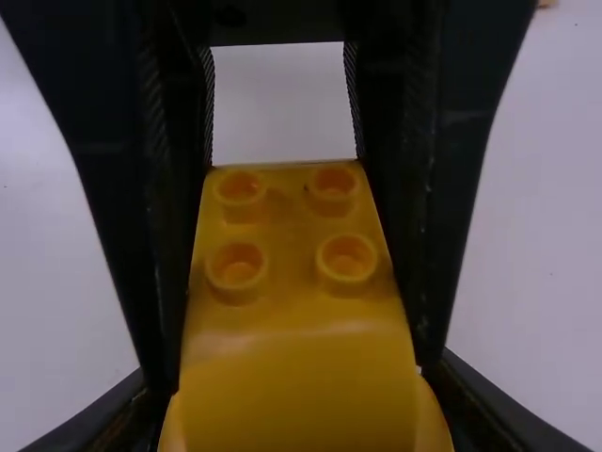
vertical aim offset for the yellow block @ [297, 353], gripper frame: up 0.03 meters
